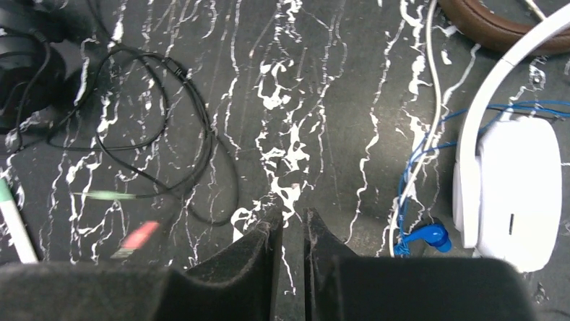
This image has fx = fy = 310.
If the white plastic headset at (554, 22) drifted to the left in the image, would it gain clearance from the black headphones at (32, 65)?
no
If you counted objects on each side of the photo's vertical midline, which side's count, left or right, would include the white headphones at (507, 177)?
right
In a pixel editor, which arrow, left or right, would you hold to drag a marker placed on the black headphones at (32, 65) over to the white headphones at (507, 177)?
right
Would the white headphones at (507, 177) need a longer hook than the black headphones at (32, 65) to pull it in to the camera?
no
